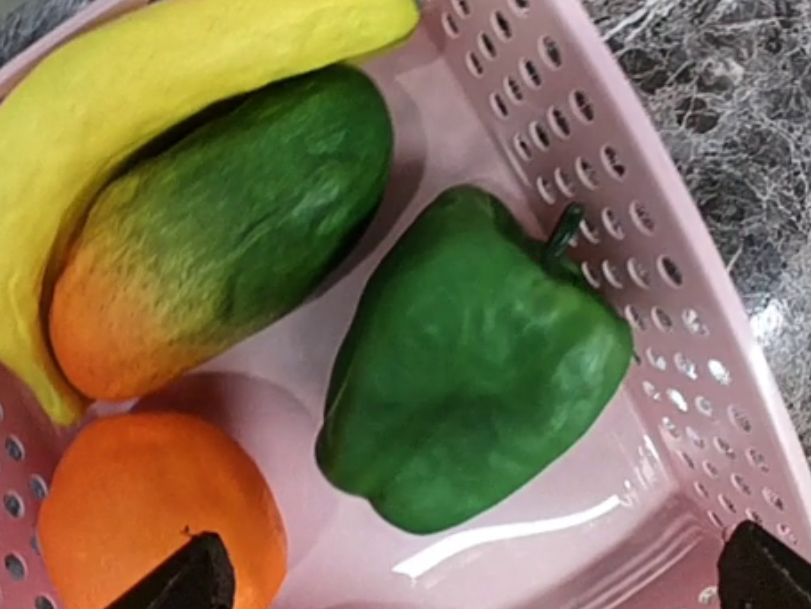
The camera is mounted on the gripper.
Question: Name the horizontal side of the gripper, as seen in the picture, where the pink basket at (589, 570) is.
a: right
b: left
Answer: a

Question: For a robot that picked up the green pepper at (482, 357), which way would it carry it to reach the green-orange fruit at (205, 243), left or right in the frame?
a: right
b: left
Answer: b

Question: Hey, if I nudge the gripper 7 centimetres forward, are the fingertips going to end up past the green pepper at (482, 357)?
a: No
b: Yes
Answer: b

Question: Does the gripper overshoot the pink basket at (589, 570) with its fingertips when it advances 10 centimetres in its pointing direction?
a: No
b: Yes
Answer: b

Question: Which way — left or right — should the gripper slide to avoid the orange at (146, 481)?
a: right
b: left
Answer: a

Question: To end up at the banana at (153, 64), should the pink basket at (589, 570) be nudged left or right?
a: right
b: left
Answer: b

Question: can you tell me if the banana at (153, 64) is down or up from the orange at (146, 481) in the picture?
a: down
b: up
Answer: b

